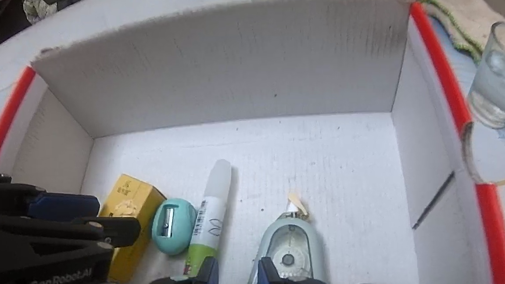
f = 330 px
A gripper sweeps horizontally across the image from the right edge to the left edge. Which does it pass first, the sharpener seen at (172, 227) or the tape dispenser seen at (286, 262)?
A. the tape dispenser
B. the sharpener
A.
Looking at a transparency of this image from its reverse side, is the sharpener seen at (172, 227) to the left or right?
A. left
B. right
B.
